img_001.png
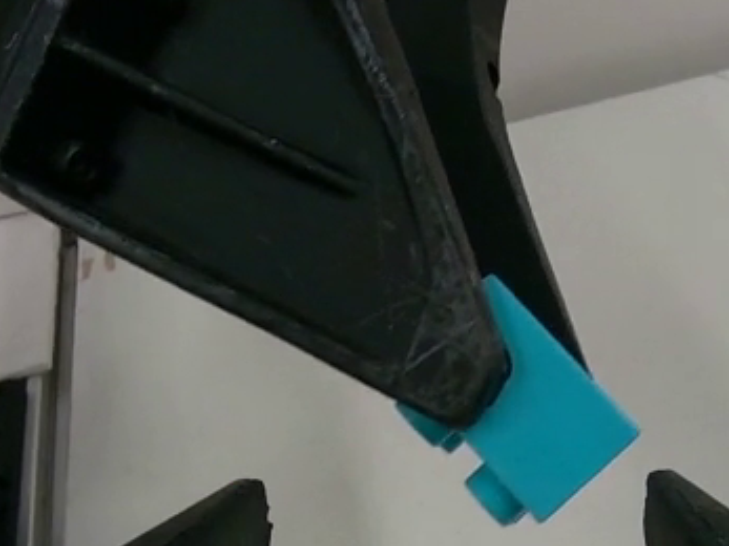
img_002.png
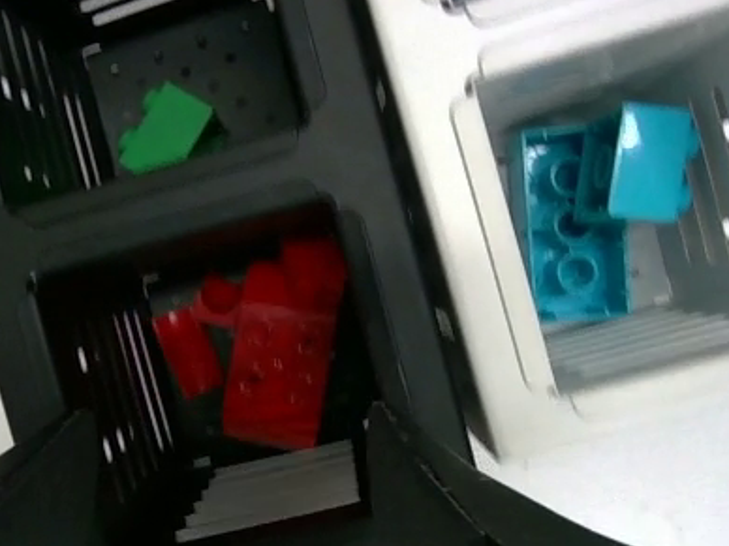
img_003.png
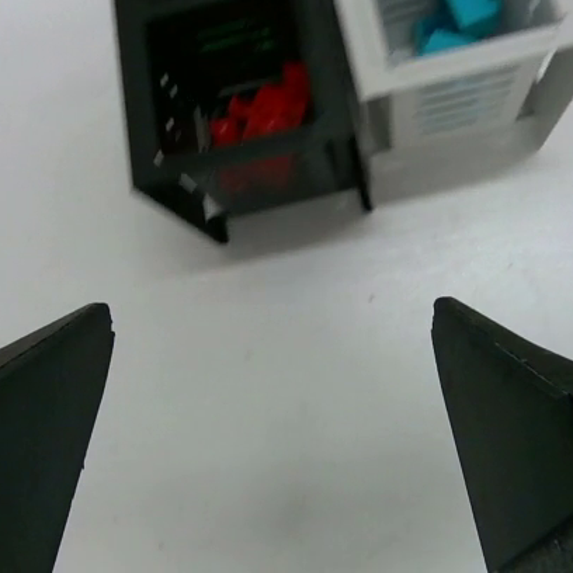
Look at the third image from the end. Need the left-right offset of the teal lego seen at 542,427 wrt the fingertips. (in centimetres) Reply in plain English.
The lateral shift required before the jaws line up with the teal lego seen at 542,427 is 1.3 centimetres right.
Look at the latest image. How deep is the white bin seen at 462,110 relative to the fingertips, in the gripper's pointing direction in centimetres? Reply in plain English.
In the gripper's forward direction, the gap from the tips to the white bin seen at 462,110 measures 15.3 centimetres.
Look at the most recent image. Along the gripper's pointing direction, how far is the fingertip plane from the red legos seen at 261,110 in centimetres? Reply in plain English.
Measured along the approach axis, the fingertips are short of the red legos seen at 261,110 by 18.6 centimetres.
